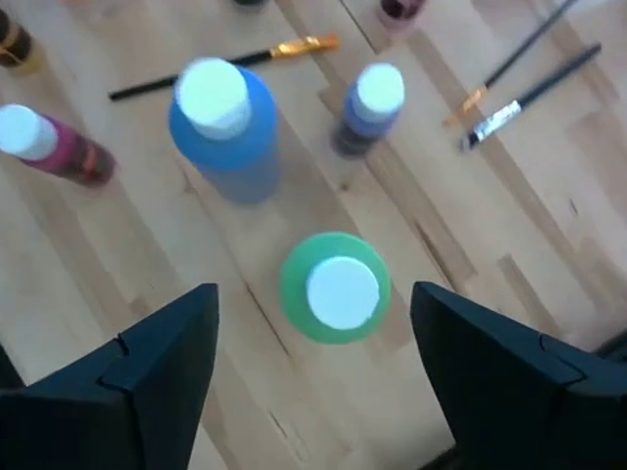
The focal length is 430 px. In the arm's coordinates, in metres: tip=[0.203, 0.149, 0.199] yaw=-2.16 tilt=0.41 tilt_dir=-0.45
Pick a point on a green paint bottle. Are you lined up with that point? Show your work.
Green paint bottle: pixel (335, 285)
Going straight down, the gripper lands at: (321, 288)
Error right in the picture ≈ 0.005 m
Error up in the picture ≈ 0.002 m
Picture right, in the arm's axes = (cos(yaw), sin(yaw)) = (cos(-2.16), sin(-2.16)) = (-0.556, -0.831)
Picture up, in the arm's axes = (-sin(yaw), cos(yaw)) = (0.831, -0.556)
Move = error right × picture right + error up × picture up = 0.005 × (-0.556, -0.831) + 0.002 × (0.831, -0.556) = (-0.001, -0.005) m
Target = tip + move = (0.203, 0.149) + (-0.001, -0.005) = (0.202, 0.144) m
Distance to move = √((-0.001)² + (-0.005)²) = 0.005 m
Lined up (within 0.02 m)? 0.005 < 0.02, so yes
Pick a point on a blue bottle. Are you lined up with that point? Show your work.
Blue bottle: pixel (222, 112)
Going straight down, the gripper lands at: (321, 288)
Error right in the picture ≈ -0.038 m
Error up in the picture ≈ 0.067 m
Picture right, in the arm's axes = (cos(yaw), sin(yaw)) = (cos(-2.16), sin(-2.16)) = (-0.556, -0.831)
Picture up, in the arm's axes = (-sin(yaw), cos(yaw)) = (0.831, -0.556)
Move = error right × picture right + error up × picture up = -0.038 × (-0.556, -0.831) + 0.067 × (0.831, -0.556) = (0.077, -0.006) m
Target = tip + move = (0.203, 0.149) + (0.077, -0.006) = (0.280, 0.143) m
Distance to move = √(0.077² + (-0.006)²) = 0.077 m
Lined up (within 0.02 m)? 0.077 ≥ 0.02, so no
